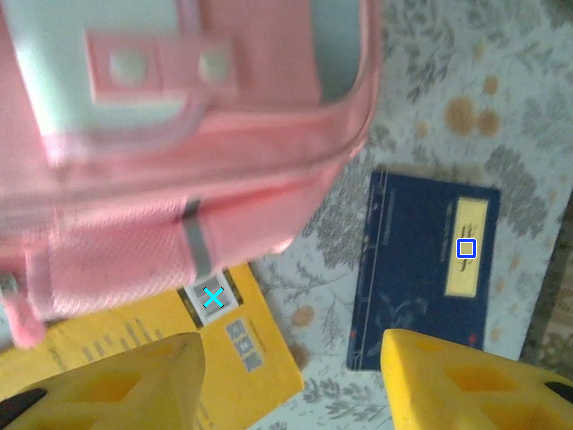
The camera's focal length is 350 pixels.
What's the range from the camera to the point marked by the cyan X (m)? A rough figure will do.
approx. 0.25 meters
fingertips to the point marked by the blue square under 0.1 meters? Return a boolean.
false
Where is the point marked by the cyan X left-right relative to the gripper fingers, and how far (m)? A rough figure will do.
0.06 meters to the left
